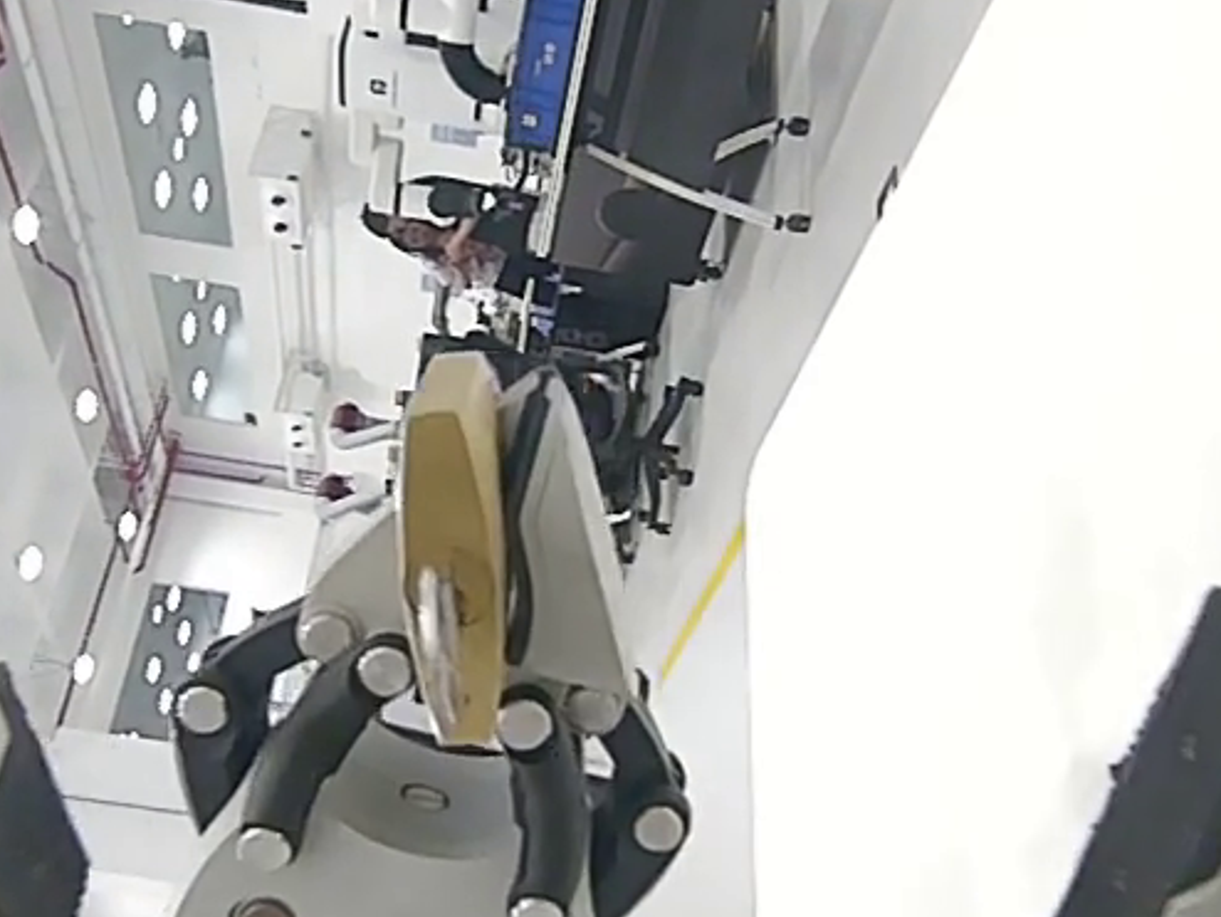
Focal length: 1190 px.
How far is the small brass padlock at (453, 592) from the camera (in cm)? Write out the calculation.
Real size ≈ 5.5 cm
Edges: (453, 354), (453, 742)
Size in the image = 742 - 354 = 388 px
Depth = focal length · real size / size in the image = 1190 · 5.5 / 388 = 16.9 cm
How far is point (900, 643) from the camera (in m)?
0.431
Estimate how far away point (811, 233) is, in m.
3.152
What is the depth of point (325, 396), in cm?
577.6
